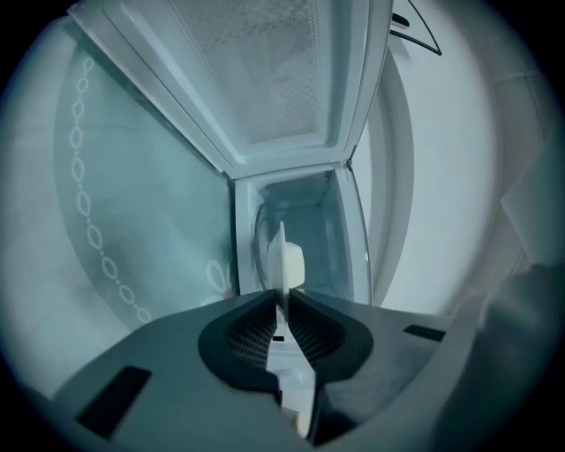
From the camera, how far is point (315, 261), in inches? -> approx. 18.1 in
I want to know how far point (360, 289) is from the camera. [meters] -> approx. 0.199 m
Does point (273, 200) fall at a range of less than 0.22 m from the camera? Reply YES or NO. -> NO
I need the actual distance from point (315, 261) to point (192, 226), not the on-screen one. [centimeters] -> approx. 40.3 cm
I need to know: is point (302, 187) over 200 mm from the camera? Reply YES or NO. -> YES
